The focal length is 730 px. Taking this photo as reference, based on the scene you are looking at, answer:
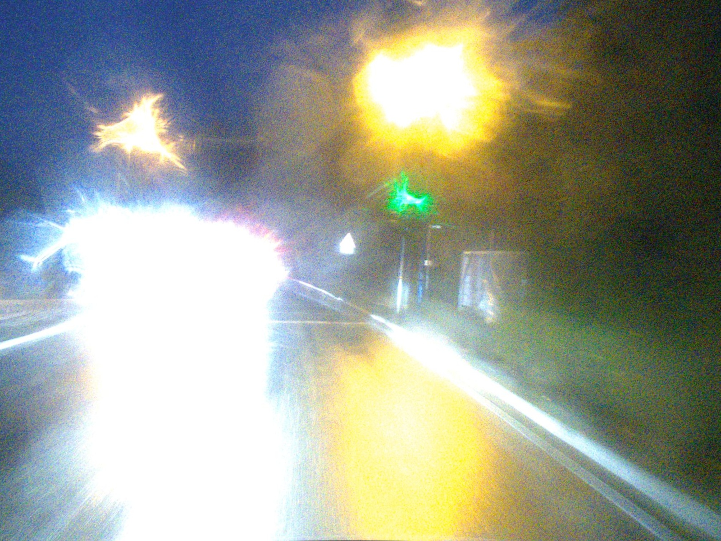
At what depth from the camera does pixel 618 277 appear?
862cm

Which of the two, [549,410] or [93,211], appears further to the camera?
[93,211]

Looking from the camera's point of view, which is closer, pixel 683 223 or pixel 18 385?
pixel 683 223

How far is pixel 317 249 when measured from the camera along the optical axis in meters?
41.0

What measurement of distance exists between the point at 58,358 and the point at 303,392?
4.80m

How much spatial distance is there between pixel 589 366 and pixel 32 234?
2285 centimetres

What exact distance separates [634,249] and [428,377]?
3.24 m

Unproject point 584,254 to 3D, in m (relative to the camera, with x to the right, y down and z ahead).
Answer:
(2.63, -0.19, 8.60)

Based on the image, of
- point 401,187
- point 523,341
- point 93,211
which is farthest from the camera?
point 401,187

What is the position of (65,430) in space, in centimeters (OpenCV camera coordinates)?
(-262, 136, 642)

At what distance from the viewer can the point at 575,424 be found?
6.75 meters

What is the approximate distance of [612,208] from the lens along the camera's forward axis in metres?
8.94

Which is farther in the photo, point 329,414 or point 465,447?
point 329,414

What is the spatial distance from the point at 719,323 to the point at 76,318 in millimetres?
14907

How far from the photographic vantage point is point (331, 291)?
4096 centimetres

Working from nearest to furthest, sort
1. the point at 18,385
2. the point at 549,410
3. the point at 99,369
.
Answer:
the point at 549,410 < the point at 18,385 < the point at 99,369

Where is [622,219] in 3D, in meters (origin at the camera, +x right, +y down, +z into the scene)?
(3.13, -0.58, 8.74)

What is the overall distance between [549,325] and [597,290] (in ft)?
5.37

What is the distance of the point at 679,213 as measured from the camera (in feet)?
27.1

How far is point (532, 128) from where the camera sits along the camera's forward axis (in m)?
31.7

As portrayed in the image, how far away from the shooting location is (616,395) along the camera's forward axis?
883 centimetres

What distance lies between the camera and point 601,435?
634 cm

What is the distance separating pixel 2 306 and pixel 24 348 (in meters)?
8.28
